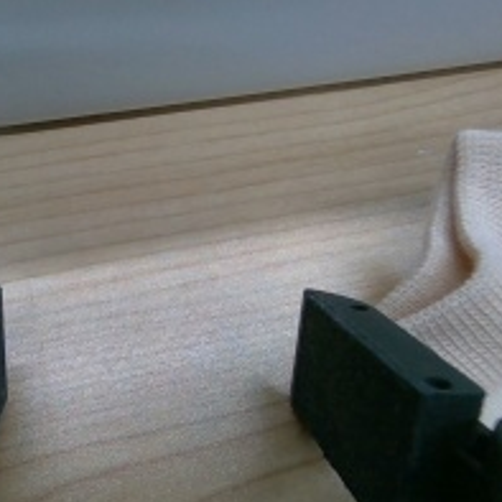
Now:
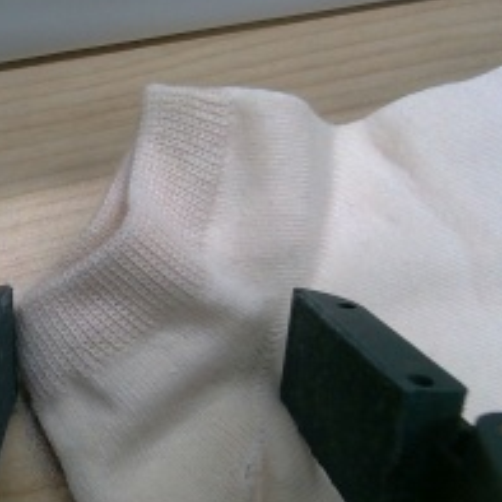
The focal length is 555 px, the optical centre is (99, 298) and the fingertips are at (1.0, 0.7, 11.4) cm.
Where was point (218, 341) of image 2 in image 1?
out of view
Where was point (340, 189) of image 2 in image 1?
out of view
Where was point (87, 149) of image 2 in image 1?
[355, 185]
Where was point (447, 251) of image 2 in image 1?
out of view
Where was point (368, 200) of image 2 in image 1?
out of view
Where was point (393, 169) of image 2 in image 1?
out of view
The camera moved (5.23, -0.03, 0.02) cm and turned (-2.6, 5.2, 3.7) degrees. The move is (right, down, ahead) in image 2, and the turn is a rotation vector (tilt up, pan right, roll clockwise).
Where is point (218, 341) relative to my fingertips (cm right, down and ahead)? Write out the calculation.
Same point in image 1: out of view, so can't triangulate
Depth ≈ 10.4 cm
Right of the camera = (x − centre x) × depth / focal length = (218 − 99) × 10.4 / 555 = 2.2 cm
Down from the camera = (y − centre y) × depth / focal length = (341 − 298) × 10.4 / 555 = 0.8 cm
From the fingertips = (right, down, depth) − fingertips = (2.2, 0.8, 10.4) − (1.0, 0.7, 11.4) = (1.2, 0.1, -1.0) cm
If I closed now, would that point be between the fingertips? yes
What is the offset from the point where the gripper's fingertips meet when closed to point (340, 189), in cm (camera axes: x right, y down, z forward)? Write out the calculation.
Same point in image 1: out of view, so can't triangulate
Depth ≈ 12.5 cm
Right of the camera = (x − centre x) × depth / focal length = (340 − 99) × 12.5 / 555 = 5.4 cm
Down from the camera = (y − centre y) × depth / focal length = (189 − 298) × 12.5 / 555 = -2.5 cm
From the fingertips = (right, down, depth) − fingertips = (5.4, -2.5, 12.5) − (1.0, 0.7, 11.4) = (4.4, -3.2, 1.1) cm
If I closed now, would that point be between the fingertips? no
